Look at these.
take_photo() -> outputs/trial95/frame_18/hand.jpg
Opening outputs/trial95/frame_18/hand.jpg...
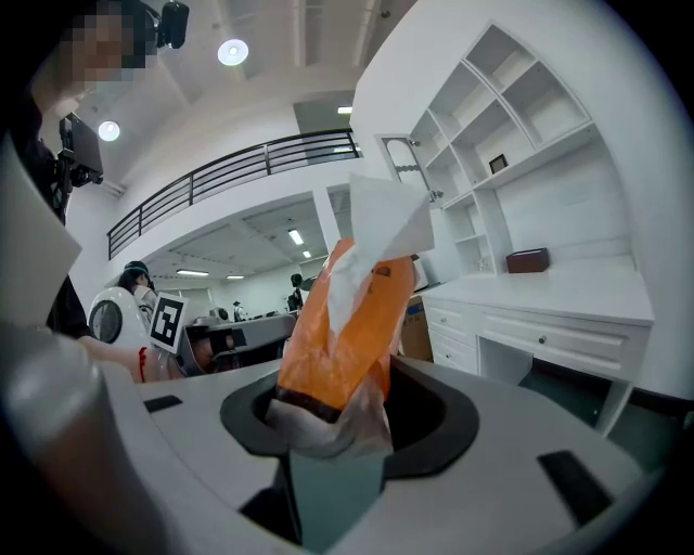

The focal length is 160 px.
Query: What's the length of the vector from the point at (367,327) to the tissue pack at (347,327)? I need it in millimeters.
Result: 10 millimetres.
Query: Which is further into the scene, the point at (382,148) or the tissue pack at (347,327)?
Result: The point at (382,148).
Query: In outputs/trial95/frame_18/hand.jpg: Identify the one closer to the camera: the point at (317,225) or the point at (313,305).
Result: The point at (313,305).
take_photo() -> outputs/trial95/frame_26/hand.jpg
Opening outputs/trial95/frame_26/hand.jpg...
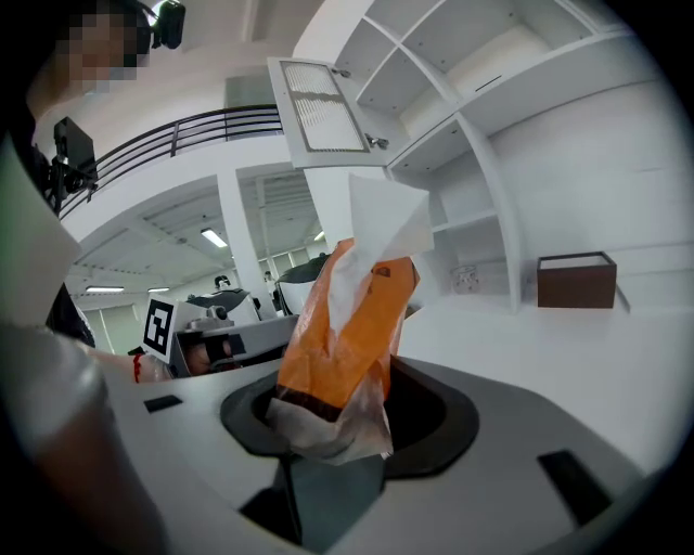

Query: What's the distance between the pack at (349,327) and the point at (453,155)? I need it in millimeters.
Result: 685 millimetres.
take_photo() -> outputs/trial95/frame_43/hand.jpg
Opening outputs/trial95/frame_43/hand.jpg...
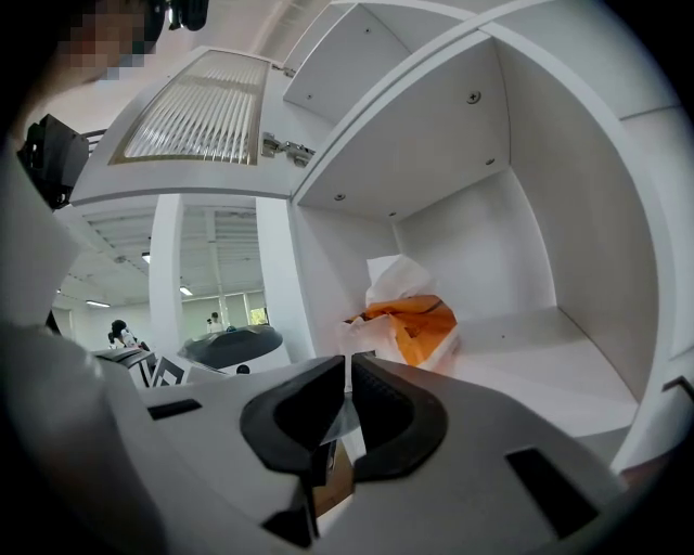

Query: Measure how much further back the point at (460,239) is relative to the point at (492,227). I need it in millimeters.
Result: 45 millimetres.
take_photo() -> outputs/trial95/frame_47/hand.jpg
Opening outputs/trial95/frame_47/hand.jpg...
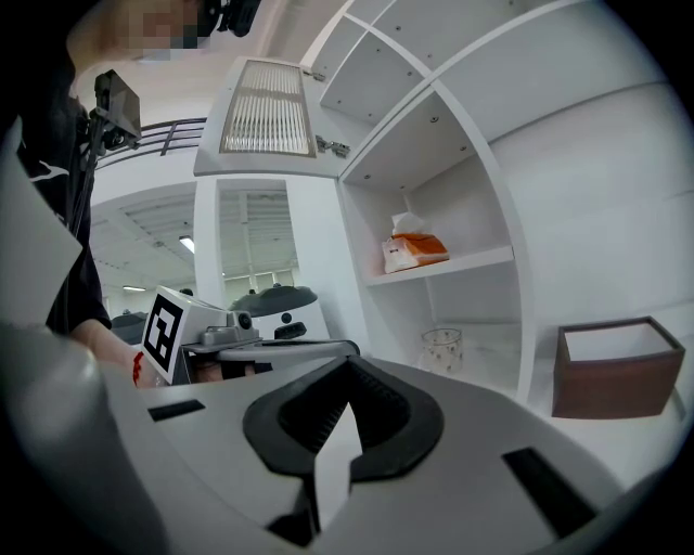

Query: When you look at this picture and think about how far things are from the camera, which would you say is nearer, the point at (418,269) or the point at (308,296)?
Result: The point at (418,269).
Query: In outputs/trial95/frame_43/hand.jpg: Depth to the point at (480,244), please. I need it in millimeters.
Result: 237 millimetres.
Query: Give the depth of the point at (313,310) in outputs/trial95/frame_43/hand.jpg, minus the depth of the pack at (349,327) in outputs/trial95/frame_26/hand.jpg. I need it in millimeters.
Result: 112 millimetres.
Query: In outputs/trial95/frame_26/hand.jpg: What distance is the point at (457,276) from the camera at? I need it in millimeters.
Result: 486 millimetres.
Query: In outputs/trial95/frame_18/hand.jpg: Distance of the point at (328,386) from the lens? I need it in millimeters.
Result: 68 millimetres.
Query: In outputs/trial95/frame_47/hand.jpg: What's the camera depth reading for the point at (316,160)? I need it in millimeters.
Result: 328 millimetres.
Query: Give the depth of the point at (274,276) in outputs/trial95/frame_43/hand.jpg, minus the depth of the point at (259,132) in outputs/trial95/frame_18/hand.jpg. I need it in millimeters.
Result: -1133 millimetres.
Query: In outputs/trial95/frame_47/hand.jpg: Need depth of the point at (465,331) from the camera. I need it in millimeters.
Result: 375 millimetres.
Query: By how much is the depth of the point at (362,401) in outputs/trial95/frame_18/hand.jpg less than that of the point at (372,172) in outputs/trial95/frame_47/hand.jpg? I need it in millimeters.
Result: 260 millimetres.
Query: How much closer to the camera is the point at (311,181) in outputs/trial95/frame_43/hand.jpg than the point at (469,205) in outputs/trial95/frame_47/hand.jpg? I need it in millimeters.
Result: 158 millimetres.
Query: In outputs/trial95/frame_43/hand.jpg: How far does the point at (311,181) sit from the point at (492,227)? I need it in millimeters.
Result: 291 millimetres.
